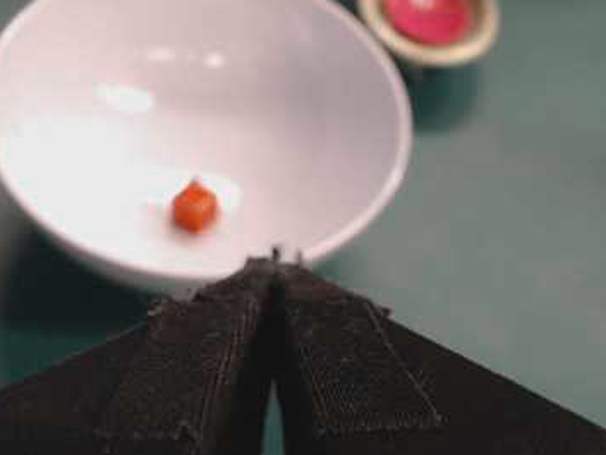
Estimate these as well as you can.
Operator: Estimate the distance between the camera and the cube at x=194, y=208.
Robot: approximately 296 mm
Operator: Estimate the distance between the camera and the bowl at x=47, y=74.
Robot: approximately 299 mm
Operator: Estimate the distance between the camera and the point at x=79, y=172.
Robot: approximately 299 mm
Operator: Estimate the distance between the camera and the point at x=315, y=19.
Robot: approximately 320 mm
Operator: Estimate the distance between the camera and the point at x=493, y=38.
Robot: approximately 387 mm
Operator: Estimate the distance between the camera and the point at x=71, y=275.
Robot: approximately 292 mm
